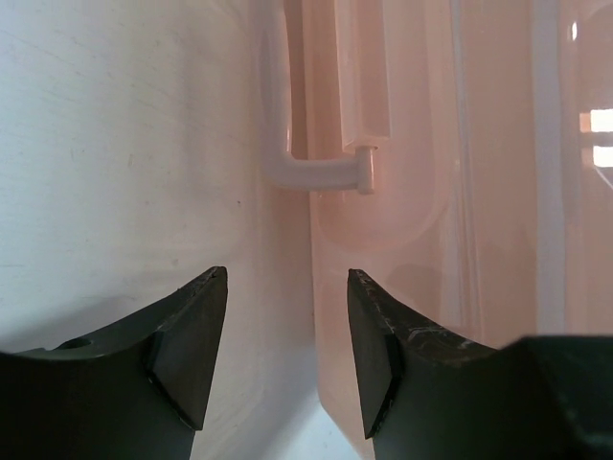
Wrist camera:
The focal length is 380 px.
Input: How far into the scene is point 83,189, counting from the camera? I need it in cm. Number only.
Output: 14.6
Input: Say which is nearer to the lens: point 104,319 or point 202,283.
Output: point 202,283
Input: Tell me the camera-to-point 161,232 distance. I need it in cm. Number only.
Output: 18.5
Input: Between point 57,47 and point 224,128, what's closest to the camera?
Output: point 57,47
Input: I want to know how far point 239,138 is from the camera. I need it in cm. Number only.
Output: 25.2
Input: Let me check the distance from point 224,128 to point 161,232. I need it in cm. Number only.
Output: 8.5
